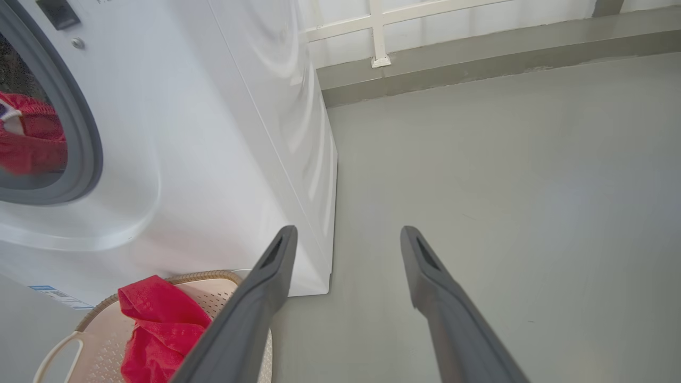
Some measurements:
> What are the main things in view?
Washing machine, basket, red clothes, railing, gripper fingers
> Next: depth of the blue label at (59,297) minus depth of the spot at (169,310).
123 mm
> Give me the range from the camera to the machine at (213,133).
216 mm
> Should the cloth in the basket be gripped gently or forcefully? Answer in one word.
Gently
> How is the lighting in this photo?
Bright and even
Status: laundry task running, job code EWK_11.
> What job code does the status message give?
EWK_11
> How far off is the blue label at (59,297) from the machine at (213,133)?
552 mm
